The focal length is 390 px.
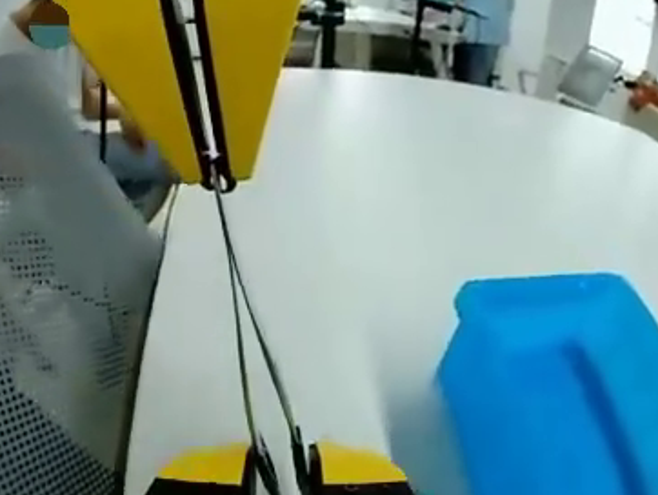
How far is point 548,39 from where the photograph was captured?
2764mm

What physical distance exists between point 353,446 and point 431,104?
1.643ft

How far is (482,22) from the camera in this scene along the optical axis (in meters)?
1.695

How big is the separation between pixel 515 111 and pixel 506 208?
370mm

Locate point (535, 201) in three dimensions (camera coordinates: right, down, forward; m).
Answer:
(0.202, -0.045, 0.333)

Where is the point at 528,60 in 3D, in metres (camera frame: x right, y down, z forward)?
(1.969, -1.771, 3.028)

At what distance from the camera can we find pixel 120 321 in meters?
0.179

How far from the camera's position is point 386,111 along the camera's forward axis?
47.0 cm

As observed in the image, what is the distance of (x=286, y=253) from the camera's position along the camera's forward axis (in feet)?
0.776

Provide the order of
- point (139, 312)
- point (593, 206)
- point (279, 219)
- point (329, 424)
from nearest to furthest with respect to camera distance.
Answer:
point (329, 424), point (139, 312), point (279, 219), point (593, 206)

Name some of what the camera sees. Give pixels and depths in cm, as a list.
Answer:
- thin metal tweezers (239, 319): 18.8 cm

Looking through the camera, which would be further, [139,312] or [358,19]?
[358,19]

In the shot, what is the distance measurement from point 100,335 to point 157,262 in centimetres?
7.5

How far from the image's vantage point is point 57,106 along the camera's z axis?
16.6 centimetres

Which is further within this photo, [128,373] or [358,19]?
[358,19]

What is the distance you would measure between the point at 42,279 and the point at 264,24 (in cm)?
15.6

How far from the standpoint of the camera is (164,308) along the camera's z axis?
191mm

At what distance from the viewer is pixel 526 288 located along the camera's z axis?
0.527 feet
